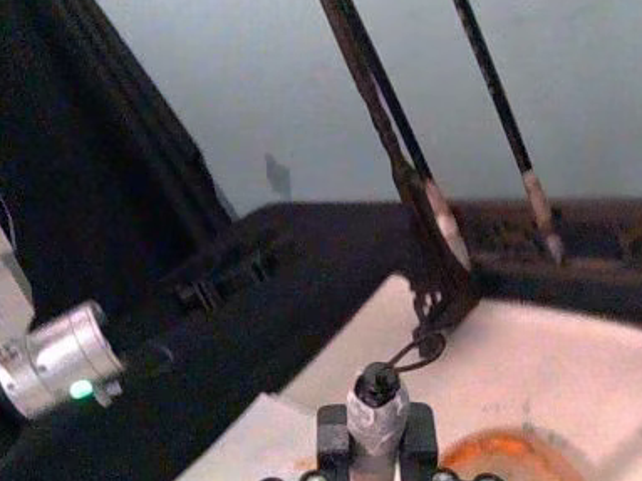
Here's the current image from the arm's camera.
What's the depth of the point at column 604, row 347 in this frame in millimetres? Use a full sentence.
Answer: The distance from the camera to the point at column 604, row 347 is 428 millimeters.
Guess how far the point at column 476, row 171 is from the lens. I need it in millimetres. Use a full sentence.
Answer: The point at column 476, row 171 appears at a camera distance of 675 millimeters.
Not the pixel distance, the real one: how far is the point at column 476, row 171 from the point at column 25, row 46 in millimetres? Use a full sentence.
Answer: Taking depth into account, the point at column 476, row 171 and the point at column 25, row 46 are 702 millimeters apart.
I'd like to know the distance between the point at column 604, row 347 and the point at column 128, row 339. I need it in millimetres. Use a full sentence.
Answer: Measured point to point, the point at column 604, row 347 and the point at column 128, row 339 are 330 millimeters apart.
Which has the larger distance to the camera, the point at column 118, row 201 or the point at column 528, row 22? Use a full sentence.
Answer: As for the point at column 118, row 201 and the point at column 528, row 22, the farther away is the point at column 118, row 201.
ok so the point at column 25, row 46 and the point at column 639, row 175, which one is further away from the camera in this shot
Use a full sentence.
Answer: Between the point at column 639, row 175 and the point at column 25, row 46, the one that lies farther from the camera is the point at column 25, row 46.
